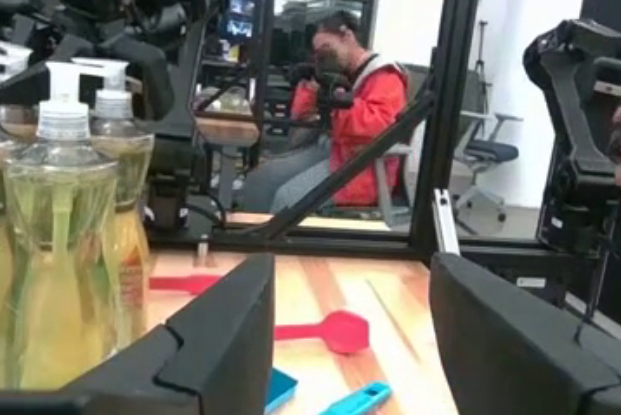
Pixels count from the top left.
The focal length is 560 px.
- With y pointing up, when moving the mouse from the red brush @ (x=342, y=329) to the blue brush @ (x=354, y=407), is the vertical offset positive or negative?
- Negative
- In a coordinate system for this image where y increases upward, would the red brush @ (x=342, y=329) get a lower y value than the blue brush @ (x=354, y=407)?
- No
